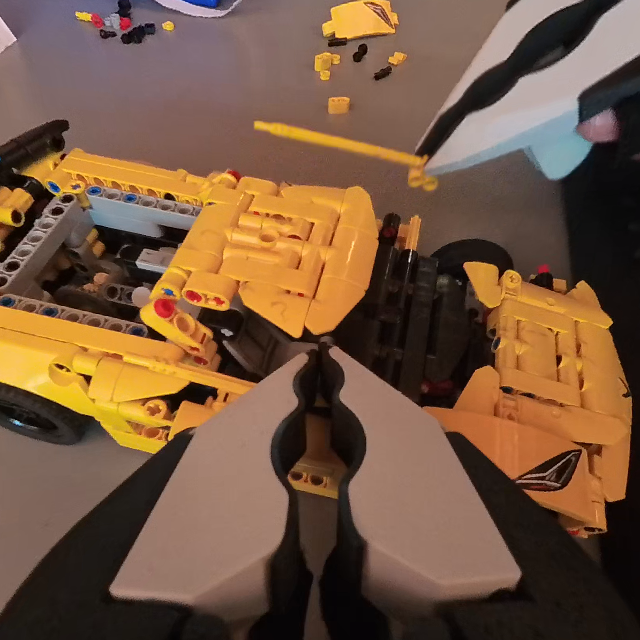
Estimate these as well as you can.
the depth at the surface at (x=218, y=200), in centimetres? Around 16.0 centimetres.
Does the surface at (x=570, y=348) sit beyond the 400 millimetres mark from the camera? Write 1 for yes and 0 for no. 0
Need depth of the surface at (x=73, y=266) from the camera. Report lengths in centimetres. Around 19.8 centimetres.
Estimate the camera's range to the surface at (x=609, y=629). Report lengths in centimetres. Around 5.3 centimetres.
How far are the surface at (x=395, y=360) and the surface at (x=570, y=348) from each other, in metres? Around 0.068 metres.
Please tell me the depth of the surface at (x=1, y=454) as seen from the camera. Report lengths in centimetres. Around 16.9 centimetres.
